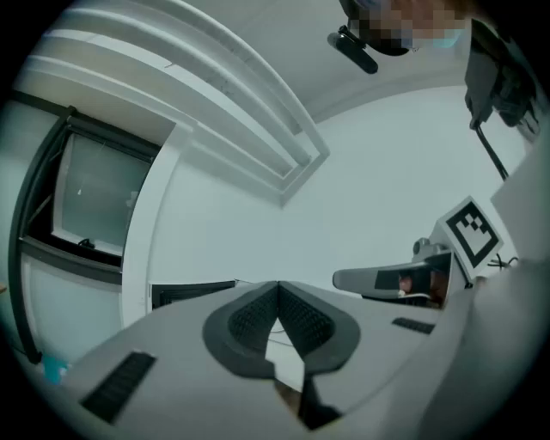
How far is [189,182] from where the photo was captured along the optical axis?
57.5 cm

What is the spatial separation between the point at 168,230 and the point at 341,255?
0.939 meters

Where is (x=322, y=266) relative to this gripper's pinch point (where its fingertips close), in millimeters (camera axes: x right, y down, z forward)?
(285, 268, 684)

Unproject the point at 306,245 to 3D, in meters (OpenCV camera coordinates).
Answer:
(0.204, 0.197, 0.906)

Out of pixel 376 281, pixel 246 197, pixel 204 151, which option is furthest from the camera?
pixel 246 197

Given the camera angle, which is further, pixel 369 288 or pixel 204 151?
pixel 204 151

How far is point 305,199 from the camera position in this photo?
102.4 centimetres

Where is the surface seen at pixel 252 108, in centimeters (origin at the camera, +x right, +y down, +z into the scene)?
(-15.3, -65.5, 63.6)

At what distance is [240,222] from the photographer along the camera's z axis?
2.662 ft

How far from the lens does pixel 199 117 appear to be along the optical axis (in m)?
0.615

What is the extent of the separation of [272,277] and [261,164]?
0.947m

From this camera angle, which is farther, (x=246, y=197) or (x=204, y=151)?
(x=246, y=197)

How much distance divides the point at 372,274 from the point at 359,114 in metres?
1.521

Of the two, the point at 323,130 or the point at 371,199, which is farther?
the point at 323,130

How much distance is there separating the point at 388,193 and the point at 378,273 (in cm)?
86.5

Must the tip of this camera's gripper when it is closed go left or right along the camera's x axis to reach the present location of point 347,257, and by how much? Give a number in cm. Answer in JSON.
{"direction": "right", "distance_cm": 42.0}

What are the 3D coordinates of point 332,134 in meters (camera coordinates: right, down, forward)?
(0.517, -0.796, 1.063)

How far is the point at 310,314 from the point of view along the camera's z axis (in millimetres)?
67

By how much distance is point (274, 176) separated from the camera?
1210mm

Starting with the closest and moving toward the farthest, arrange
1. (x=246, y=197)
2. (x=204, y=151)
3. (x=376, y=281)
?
(x=376, y=281) < (x=204, y=151) < (x=246, y=197)

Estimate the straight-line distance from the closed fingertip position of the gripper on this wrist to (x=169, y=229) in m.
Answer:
0.605

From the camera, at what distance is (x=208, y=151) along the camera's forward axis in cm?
68.0

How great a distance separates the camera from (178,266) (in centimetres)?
47.6

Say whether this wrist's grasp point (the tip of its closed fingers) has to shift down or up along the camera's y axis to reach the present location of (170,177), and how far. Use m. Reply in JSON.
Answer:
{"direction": "up", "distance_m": 0.238}

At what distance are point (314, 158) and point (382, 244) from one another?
87.7 cm

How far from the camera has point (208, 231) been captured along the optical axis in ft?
2.064

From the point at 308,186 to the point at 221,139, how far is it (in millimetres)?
744
